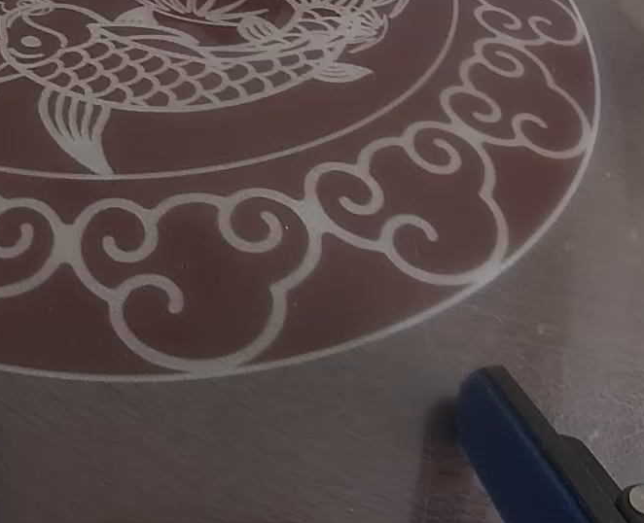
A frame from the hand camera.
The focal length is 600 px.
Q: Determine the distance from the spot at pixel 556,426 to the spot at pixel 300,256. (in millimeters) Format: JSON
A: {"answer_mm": 72}
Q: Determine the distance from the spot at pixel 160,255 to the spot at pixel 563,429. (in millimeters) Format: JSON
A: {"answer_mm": 100}
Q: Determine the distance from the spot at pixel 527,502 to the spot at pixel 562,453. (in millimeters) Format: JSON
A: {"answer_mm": 9}
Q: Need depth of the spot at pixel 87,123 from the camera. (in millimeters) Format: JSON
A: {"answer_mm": 145}
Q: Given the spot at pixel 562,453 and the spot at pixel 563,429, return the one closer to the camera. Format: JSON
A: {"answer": "spot at pixel 562,453"}
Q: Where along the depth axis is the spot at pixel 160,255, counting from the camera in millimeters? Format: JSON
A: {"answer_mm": 130}
